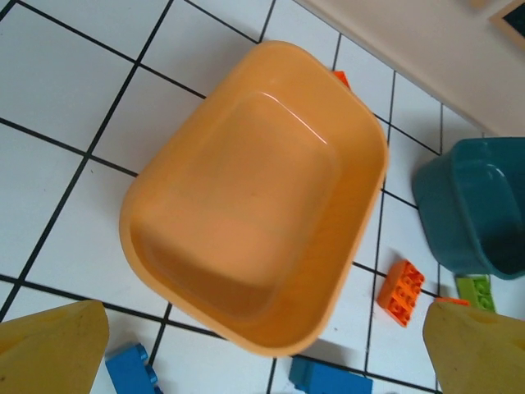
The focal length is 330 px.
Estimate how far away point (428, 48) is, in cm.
46.2
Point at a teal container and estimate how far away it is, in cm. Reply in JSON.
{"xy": [469, 190], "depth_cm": 46.3}
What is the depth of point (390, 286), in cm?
33.7
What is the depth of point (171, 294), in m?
0.189
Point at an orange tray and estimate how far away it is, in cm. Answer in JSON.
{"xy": [244, 217], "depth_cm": 29.5}
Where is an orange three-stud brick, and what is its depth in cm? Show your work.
Position in the image: (399, 291)
Opposite edges: (390, 316), (411, 264)
Size in the image = √((411 - 390)² + (316 - 264)²) = 56 px
Physical size ≈ 5.9 cm
Depth = focal length · physical size / size in the image = 330 · 5.9 / 56 = 34.8 cm
